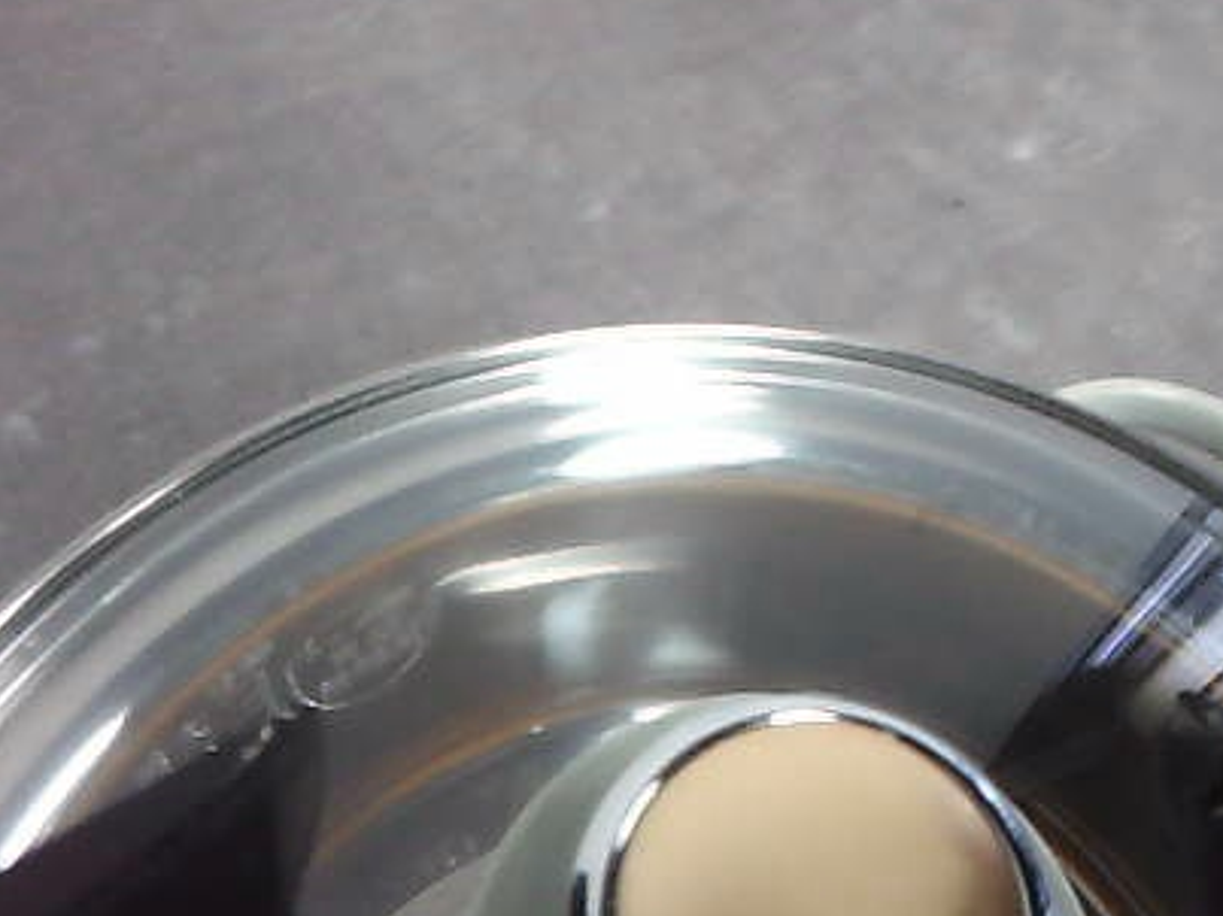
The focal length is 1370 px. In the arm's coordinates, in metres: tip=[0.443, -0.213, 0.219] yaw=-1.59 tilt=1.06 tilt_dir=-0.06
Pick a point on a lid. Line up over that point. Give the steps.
Lid: at (484, 556)
Where the gripper would land: (738, 776)
Gap right in the image ~ -0.037 m
Gap up in the image ~ 0.066 m
Image right, in the arm's axes = (cos(yaw), sin(yaw)) = (cos(-1.59), sin(-1.59)) = (-0.019, -1.000)
Image up, in the arm's axes = (-sin(yaw), cos(yaw)) = (1.000, -0.019)
Move = gap right * image right + gap up * image up = -0.037 * (-0.019, -1.000) + 0.066 * (1.000, -0.019) = (0.067, 0.036) m
New position = tip + move = (0.443, -0.213) + (0.067, 0.036) = (0.510, -0.177) m
Length of the move = sqrt(0.067**2 + 0.036**2) = 0.076 m
Lined up before the move (within 0.02 m)? 0.076 >= 0.02, so no
